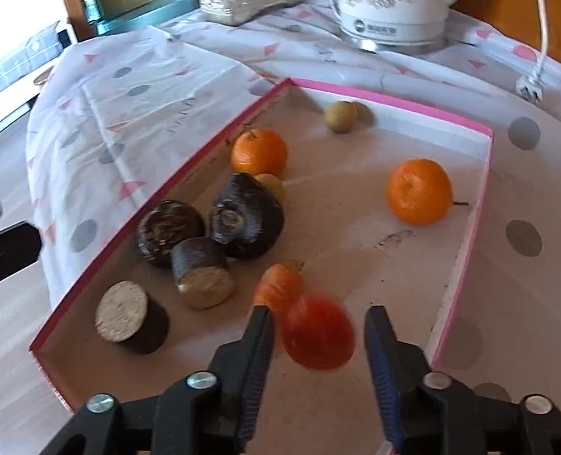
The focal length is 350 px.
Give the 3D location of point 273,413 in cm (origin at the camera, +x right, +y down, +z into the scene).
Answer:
(-0.5, 9.1, 15.1)

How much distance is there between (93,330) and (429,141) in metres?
0.285

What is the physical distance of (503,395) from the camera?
0.453ft

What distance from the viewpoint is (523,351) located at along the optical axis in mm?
150

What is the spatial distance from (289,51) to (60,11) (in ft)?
8.081

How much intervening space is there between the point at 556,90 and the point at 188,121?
0.444 m

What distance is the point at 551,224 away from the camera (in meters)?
0.195

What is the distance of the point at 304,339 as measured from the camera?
10.9 centimetres

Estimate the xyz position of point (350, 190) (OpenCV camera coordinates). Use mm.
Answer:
(48, -26, 235)

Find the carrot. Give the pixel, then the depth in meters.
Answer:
(279, 284), 0.175 meters

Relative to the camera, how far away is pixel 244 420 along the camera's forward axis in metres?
0.071

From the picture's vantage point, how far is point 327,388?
15.6 cm

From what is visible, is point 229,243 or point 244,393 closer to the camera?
point 244,393

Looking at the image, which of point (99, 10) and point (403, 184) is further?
point (99, 10)

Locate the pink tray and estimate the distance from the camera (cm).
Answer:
(466, 259), 15.6 cm

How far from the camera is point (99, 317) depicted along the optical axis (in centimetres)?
16.9

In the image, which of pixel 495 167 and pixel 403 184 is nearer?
pixel 403 184

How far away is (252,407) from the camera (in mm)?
77

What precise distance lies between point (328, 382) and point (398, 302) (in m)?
0.059
